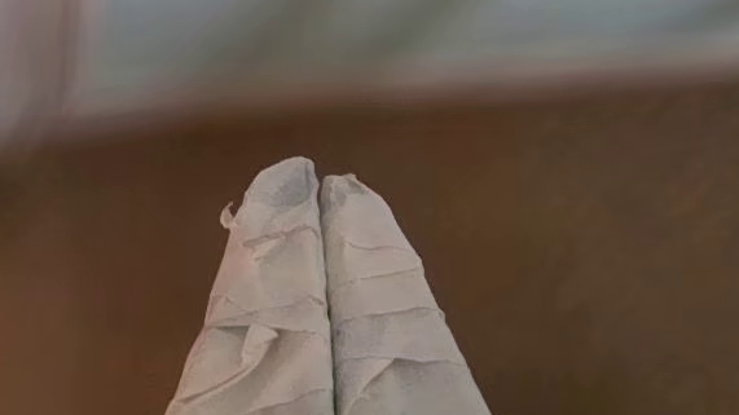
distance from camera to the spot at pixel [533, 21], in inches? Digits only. 32.4
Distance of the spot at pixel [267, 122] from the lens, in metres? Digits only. 0.927
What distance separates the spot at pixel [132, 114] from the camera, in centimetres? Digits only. 84.1
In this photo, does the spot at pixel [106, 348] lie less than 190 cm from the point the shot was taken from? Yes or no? Yes
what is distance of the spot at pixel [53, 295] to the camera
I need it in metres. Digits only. 0.809
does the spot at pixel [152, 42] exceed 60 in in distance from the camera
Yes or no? No
